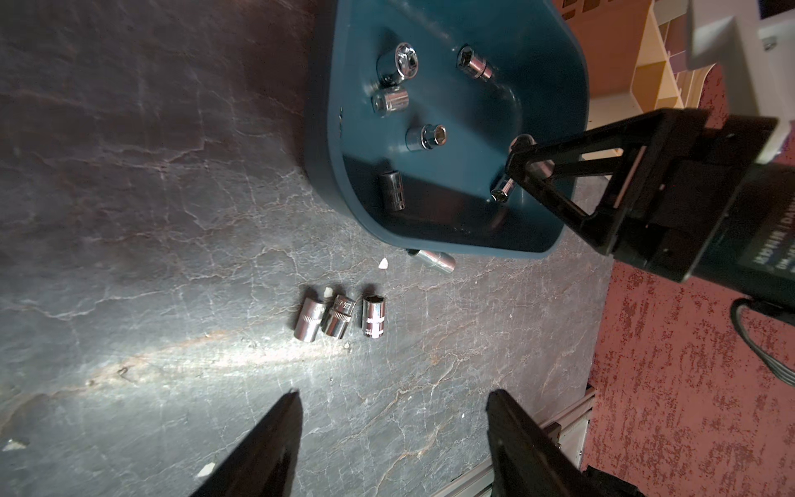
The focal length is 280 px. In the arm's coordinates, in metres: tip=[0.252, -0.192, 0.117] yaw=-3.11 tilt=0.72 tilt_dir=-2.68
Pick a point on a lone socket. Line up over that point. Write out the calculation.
Lone socket: at (434, 260)
Spot straight below the gripper: (289, 305)
Error right in the picture ≈ 0.113 m
Error up in the picture ≈ 0.012 m
Picture right, in the arm's axes = (cos(yaw), sin(yaw)) = (cos(-3.11), sin(-3.11)) = (-1.000, -0.032)
Picture up, in the arm's axes = (-sin(yaw), cos(yaw)) = (0.032, -1.000)
Move = error right * picture right + error up * picture up = 0.113 * (-1.000, -0.032) + 0.012 * (0.032, -1.000) = (-0.113, -0.016) m
Target = tip + move = (0.252, -0.192) + (-0.113, -0.016) = (0.139, -0.208) m
Length of the move = sqrt((-0.113)^2 + (-0.016)^2) = 0.114 m
Already lined up (within 0.02 m)? 0.114 >= 0.02, so no
